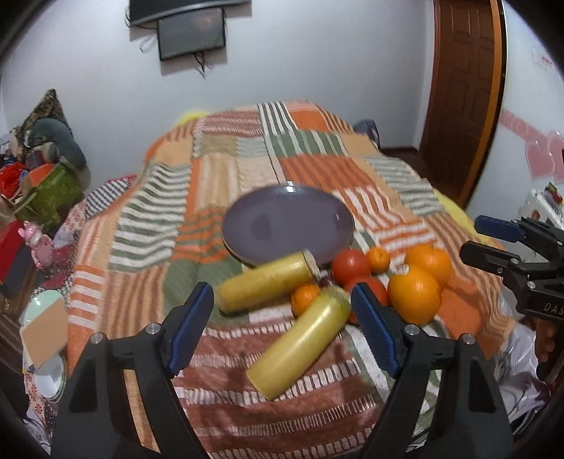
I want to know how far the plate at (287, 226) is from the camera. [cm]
approximately 32.1 centimeters

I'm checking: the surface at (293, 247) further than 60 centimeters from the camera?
nope

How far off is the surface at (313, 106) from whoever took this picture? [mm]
approximately 737 millimeters

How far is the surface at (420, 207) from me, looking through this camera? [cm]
approximately 35.7 centimeters

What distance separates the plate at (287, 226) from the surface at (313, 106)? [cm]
approximately 63.2 centimeters

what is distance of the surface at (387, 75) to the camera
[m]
approximately 1.333 meters

